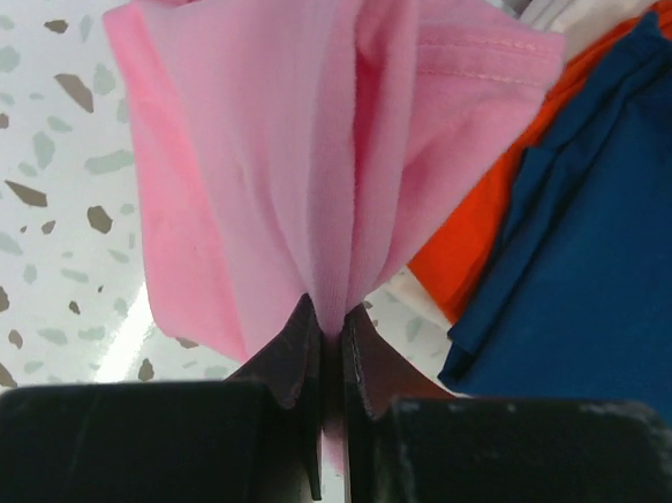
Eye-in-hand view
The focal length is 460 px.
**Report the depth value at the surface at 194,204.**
About 268mm.

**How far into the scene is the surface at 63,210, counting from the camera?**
Somewhere near 293mm.

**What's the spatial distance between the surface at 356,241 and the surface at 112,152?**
Looks like 230mm.

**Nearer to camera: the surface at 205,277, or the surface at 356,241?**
The surface at 356,241 is closer.

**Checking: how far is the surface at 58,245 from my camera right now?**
The surface at 58,245 sits about 299mm away.

